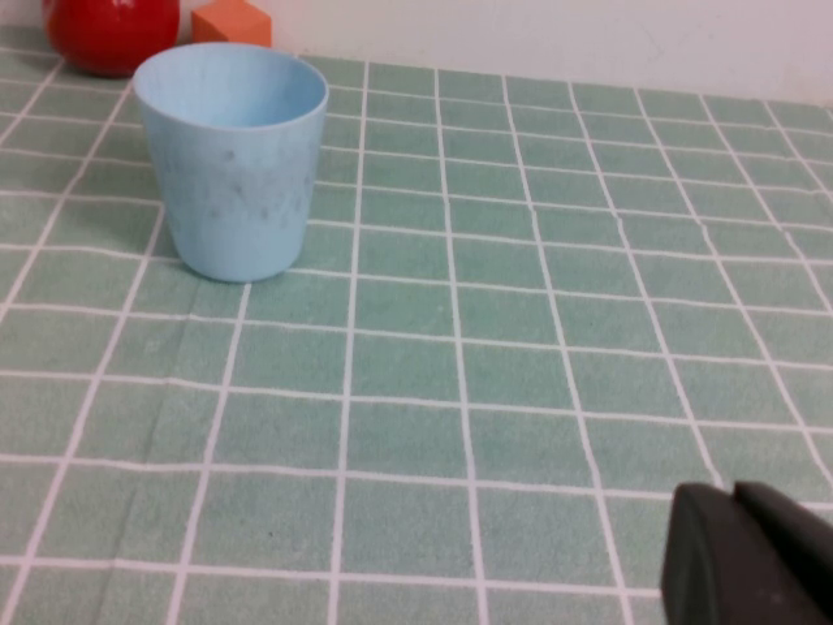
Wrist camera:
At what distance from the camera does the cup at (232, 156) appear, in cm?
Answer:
31.5 centimeters.
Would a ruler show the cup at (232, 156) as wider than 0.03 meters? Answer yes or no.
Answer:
Yes.
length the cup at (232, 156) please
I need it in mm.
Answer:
106 millimeters.
